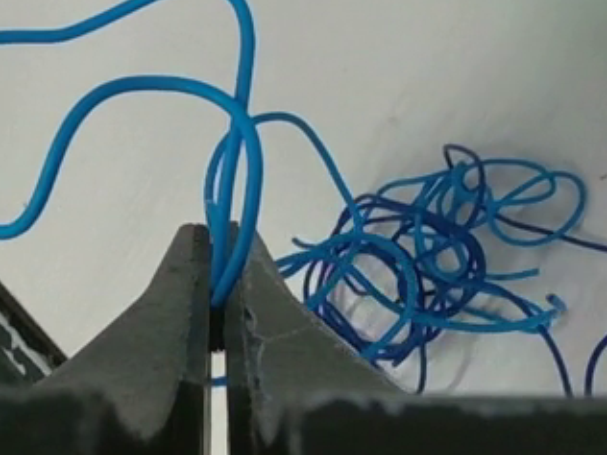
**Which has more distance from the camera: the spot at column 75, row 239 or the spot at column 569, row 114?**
Seen from the camera, of the spot at column 569, row 114 and the spot at column 75, row 239 the further one is the spot at column 75, row 239.

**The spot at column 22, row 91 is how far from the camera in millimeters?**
The spot at column 22, row 91 has a depth from the camera of 364 mm.

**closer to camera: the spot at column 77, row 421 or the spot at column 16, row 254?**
Of the spot at column 77, row 421 and the spot at column 16, row 254, the shallower in depth is the spot at column 77, row 421.

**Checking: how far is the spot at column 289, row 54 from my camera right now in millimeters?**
The camera is separated from the spot at column 289, row 54 by 311 mm.

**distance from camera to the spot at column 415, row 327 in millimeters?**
The spot at column 415, row 327 has a depth from the camera of 264 mm.

